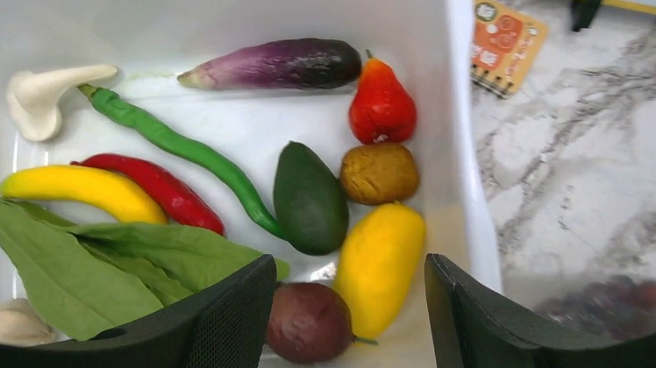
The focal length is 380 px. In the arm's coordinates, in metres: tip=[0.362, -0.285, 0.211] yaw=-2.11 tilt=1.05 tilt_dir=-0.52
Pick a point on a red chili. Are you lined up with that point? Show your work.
Red chili: at (177, 199)
Spot straight below the gripper: (359, 272)
Offset right in the image ≈ -0.156 m
Offset up in the image ≈ 0.062 m
Image right, in the arm's axes = (cos(yaw), sin(yaw)) = (cos(-2.11), sin(-2.11)) = (-0.513, -0.858)
Image up, in the arm's axes = (-sin(yaw), cos(yaw)) = (0.858, -0.513)
Move = offset right × image right + offset up × image up = -0.156 × (-0.513, -0.858) + 0.062 × (0.858, -0.513) = (0.133, 0.102) m
New position = tip + move = (0.362, -0.285) + (0.133, 0.102) = (0.495, -0.183) m
Distance to move = √(0.133² + 0.102²) = 0.168 m
Lined up (within 0.02 m)? 0.168 ≥ 0.02, so no
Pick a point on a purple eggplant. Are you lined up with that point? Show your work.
Purple eggplant: at (306, 63)
Spot straight below the gripper: (359, 272)
Offset right in the image ≈ -0.047 m
Offset up in the image ≈ 0.178 m
Image right, in the arm's axes = (cos(yaw), sin(yaw)) = (cos(-2.11), sin(-2.11)) = (-0.513, -0.858)
Image up, in the arm's axes = (-sin(yaw), cos(yaw)) = (0.858, -0.513)
Move = offset right × image right + offset up × image up = -0.047 × (-0.513, -0.858) + 0.178 × (0.858, -0.513) = (0.177, -0.051) m
New position = tip + move = (0.362, -0.285) + (0.177, -0.051) = (0.539, -0.336) m
Distance to move = √(0.177² + (-0.051)²) = 0.184 m
Lined up (within 0.02 m)? 0.184 ≥ 0.02, so no
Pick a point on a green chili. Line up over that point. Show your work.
Green chili: at (120, 111)
Spot straight below the gripper: (359, 272)
Offset right in the image ≈ -0.220 m
Offset up in the image ≈ 0.145 m
Image right, in the arm's axes = (cos(yaw), sin(yaw)) = (cos(-2.11), sin(-2.11)) = (-0.513, -0.858)
Image up, in the arm's axes = (-sin(yaw), cos(yaw)) = (0.858, -0.513)
Move = offset right × image right + offset up × image up = -0.220 × (-0.513, -0.858) + 0.145 × (0.858, -0.513) = (0.237, 0.114) m
New position = tip + move = (0.362, -0.285) + (0.237, 0.114) = (0.599, -0.171) m
Distance to move = √(0.237² + 0.114²) = 0.263 m
Already lined up (within 0.02 m)? 0.263 ≥ 0.02, so no
